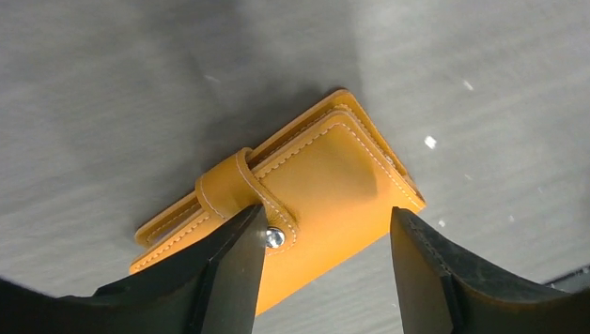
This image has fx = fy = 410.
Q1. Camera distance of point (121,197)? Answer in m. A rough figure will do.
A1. 0.16 meters.

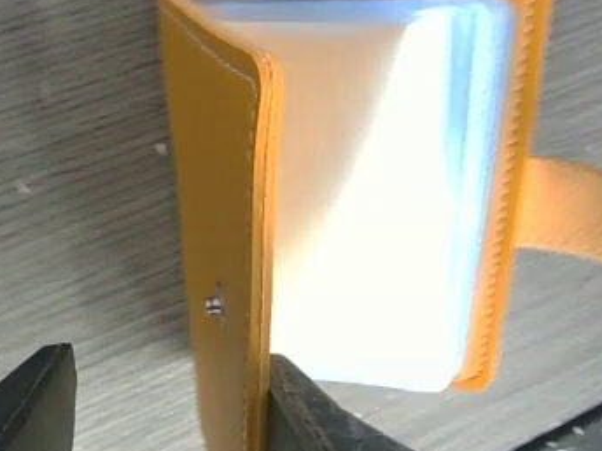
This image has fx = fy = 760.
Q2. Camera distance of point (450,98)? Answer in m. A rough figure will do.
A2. 0.17 meters.

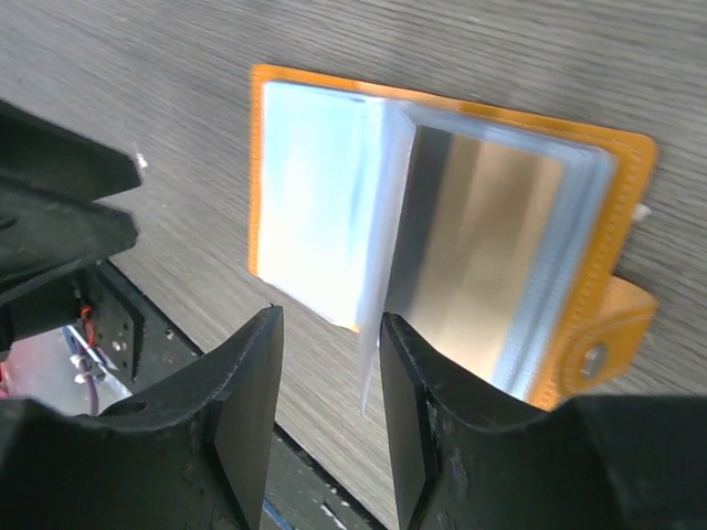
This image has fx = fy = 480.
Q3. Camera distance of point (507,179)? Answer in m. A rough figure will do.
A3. 0.15 meters.

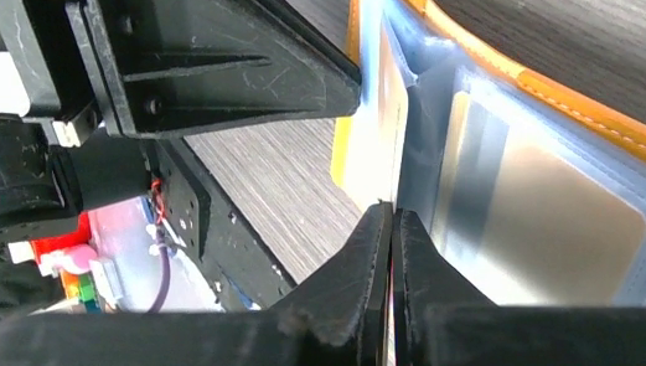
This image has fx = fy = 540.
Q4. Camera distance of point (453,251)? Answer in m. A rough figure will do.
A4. 0.17 meters.

